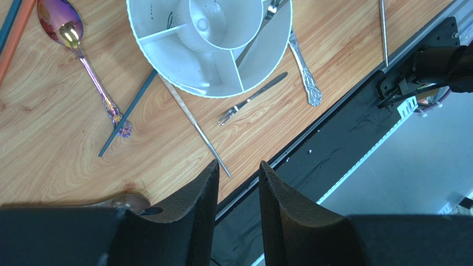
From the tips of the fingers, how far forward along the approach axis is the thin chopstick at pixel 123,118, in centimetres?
11.6 centimetres

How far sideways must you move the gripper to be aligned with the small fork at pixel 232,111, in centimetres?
left: 1.2 centimetres

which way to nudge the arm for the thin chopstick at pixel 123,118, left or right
left

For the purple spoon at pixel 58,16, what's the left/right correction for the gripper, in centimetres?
left: 18.2 centimetres

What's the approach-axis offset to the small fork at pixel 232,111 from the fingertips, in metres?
0.163 metres

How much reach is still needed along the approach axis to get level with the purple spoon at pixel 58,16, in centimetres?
16.0 centimetres

